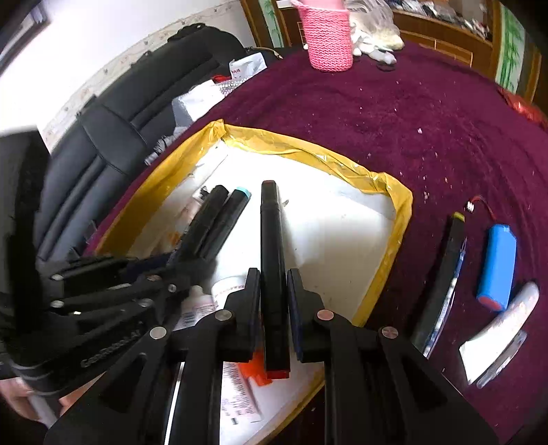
[request] Distance of the orange cap at x=254, y=371 from the lens? Answer in centimetres. Number only.
[reply] 9.9
[request] The teal-tipped marker at x=230, y=219 and the yellow-tipped black marker at x=444, y=275: which one is nearer to the camera?
[reply] yellow-tipped black marker
[request] Figure out the depth difference between the black leather sofa at x=119, y=119 and the closer printed white tube at x=237, y=395
Answer in centimetres. Number only.
[reply] 60.0
[request] How far do you reckon the black leather sofa at x=119, y=119 is from the maroon tablecloth at x=430, y=119? Answer in centimetres. Number only.
[reply] 109.1
[request] Depth reading at the spot at x=340, y=150? Answer in centimetres. Number only.
[reply] 19.2
[request] Tell me the distance between the camera and the maroon tablecloth at x=430, y=119. Answer in centimetres. Number only.
[reply] 18.9
